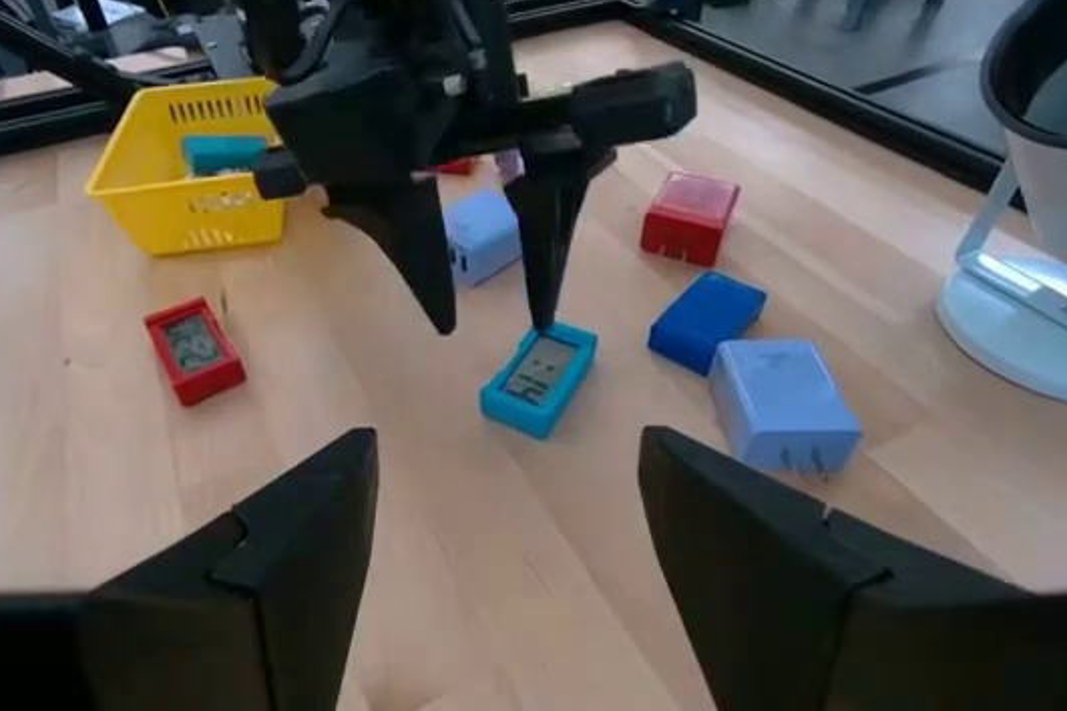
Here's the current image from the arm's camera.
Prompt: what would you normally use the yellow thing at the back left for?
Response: it's normally used for holding or carrying small items.

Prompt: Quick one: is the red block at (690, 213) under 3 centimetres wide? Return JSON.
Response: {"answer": false}

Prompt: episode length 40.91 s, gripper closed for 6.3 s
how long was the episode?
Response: 40.91 s

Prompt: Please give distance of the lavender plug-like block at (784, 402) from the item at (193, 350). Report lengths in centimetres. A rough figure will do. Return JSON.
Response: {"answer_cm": 28}

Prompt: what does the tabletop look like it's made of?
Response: it looks like it's made of light-coloured wood.

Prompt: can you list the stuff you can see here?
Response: there's a yellow basket, a couple of small gadgets with grey screens, some pale blue and red plug-like blocks, a dark blue block, black grippers and part of a white stand on the right.

